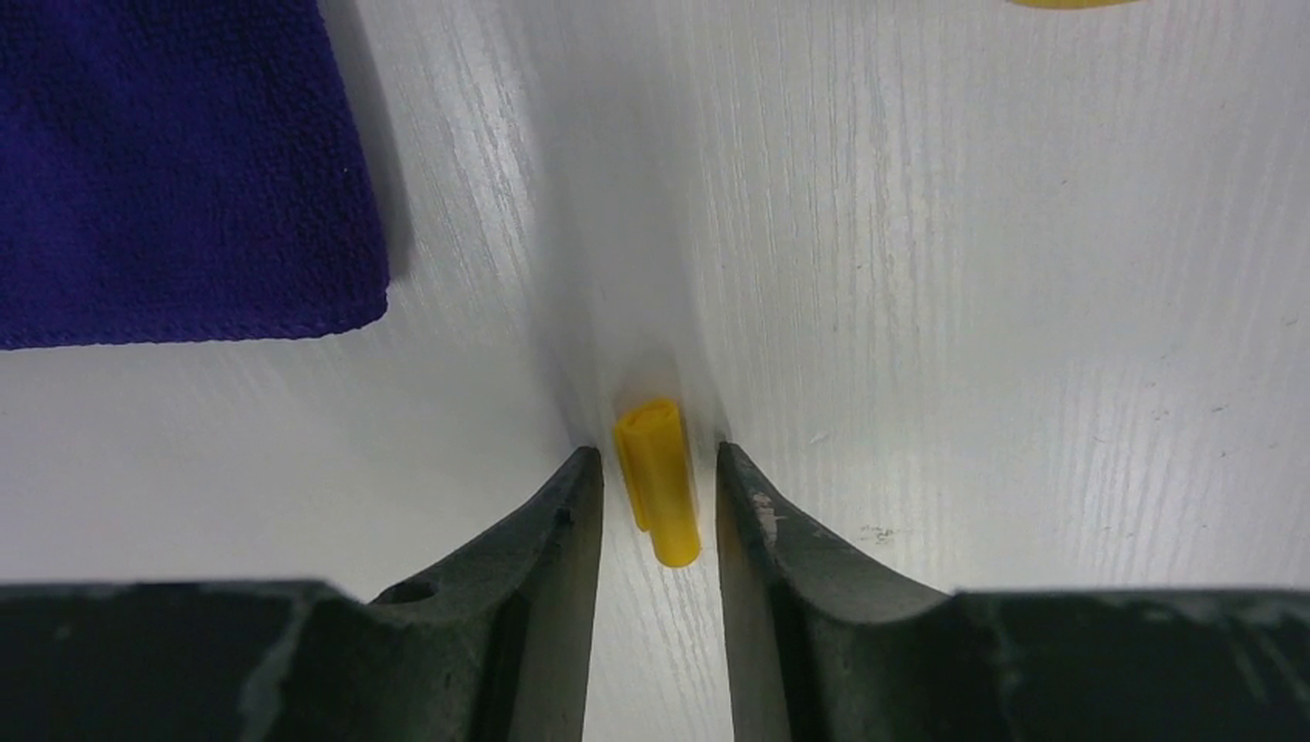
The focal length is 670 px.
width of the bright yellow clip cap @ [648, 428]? 1.4 centimeters
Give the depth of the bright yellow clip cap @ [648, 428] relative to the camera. 13.8 centimeters
